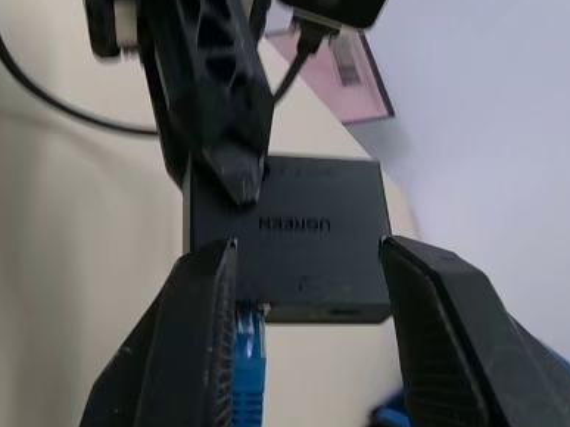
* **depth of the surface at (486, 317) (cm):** 7
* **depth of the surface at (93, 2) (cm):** 17
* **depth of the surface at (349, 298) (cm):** 13
